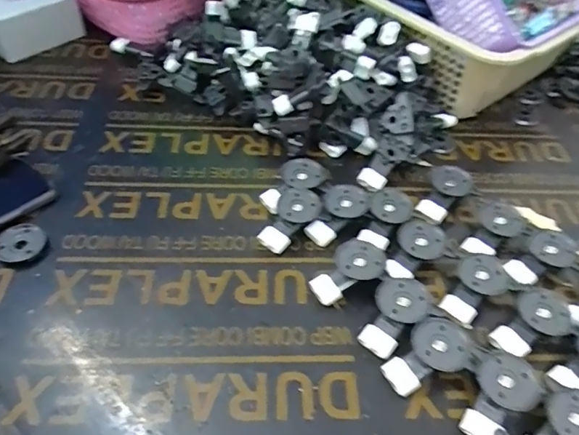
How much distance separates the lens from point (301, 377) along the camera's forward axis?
36.6cm

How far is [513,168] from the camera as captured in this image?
54.3cm

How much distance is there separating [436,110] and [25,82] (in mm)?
519

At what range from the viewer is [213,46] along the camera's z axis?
575mm

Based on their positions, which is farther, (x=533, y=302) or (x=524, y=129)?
(x=524, y=129)

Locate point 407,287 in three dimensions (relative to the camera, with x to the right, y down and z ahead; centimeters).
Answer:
(10.1, 6.0, 39.2)

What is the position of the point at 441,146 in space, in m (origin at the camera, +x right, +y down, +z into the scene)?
(0.186, -0.087, 0.565)

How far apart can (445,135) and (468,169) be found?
6.0cm

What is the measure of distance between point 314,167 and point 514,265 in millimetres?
214

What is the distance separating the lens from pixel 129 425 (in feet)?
1.102

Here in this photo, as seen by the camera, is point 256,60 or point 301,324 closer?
point 301,324

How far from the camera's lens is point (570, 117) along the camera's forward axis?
61.1 cm

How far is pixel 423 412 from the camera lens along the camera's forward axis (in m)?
0.353

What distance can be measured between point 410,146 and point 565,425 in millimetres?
307

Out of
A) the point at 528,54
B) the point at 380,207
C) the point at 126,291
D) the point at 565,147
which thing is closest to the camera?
the point at 126,291

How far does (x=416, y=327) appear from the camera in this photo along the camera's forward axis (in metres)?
0.369

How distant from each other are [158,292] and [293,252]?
13.1 cm

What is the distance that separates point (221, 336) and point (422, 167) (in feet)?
1.008

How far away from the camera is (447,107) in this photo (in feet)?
1.923

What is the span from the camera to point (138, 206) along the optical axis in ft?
1.555

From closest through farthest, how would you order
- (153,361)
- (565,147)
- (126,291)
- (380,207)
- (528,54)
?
1. (153,361)
2. (126,291)
3. (380,207)
4. (528,54)
5. (565,147)

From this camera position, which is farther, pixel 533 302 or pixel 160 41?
pixel 160 41

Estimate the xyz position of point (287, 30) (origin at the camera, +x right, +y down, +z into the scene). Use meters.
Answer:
(-0.003, -0.224, 0.550)
